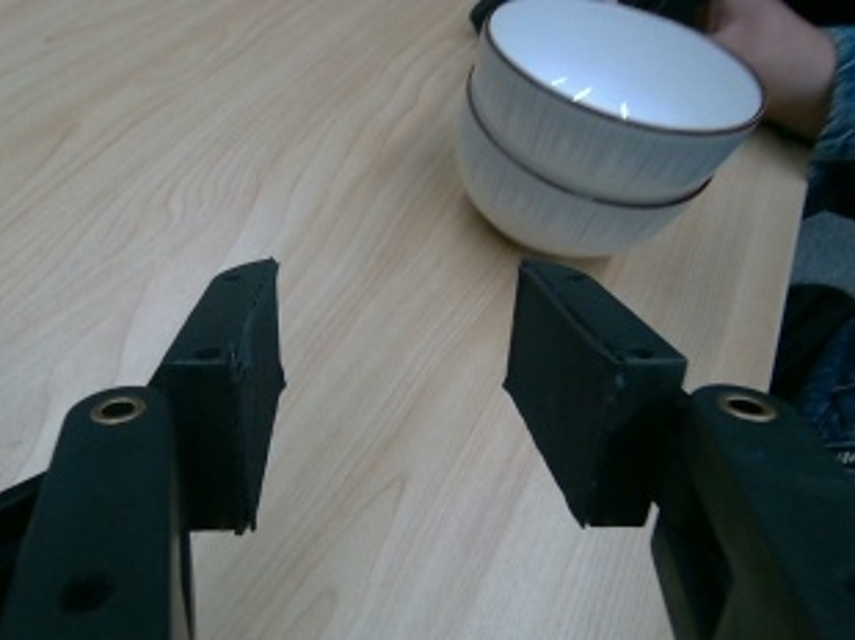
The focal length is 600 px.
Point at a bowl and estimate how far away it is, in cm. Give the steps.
Pixel: (619, 103)
Endpoints: (479, 52), (735, 148)
Span in pixels = √((735 − 479)² + (148 − 52)²) = 273 px
Real span ≈ 10.3 cm
Depth = focal length × real span ÷ span in pixels = 600 × 10.3 ÷ 273 = 22.6 cm
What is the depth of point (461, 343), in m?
0.268
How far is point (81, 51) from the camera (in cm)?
33.4
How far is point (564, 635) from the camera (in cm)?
20.8
